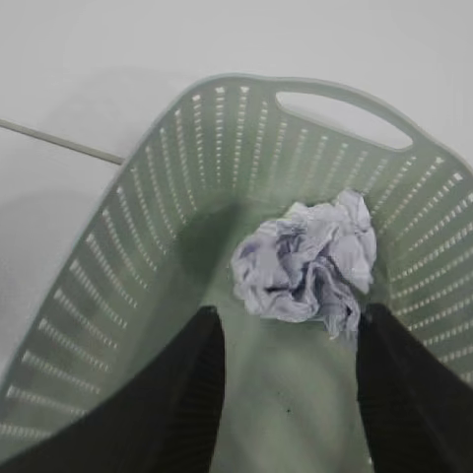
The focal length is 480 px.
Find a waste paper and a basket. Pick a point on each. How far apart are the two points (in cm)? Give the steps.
Waste paper: at (305, 261), depth ≈ 23.7 cm
Basket: at (172, 178), depth ≈ 23.6 cm
Difference across the image ≈ 7.6 cm
Depth difference = 23.7 - 23.6 = 0.1 cm
Straight-line distance = √(difference across the image² + depth difference²) = √(7.6² + 0.1²) = 7.6 cm
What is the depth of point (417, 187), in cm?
24.1
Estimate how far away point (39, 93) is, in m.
0.304
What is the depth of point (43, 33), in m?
0.324
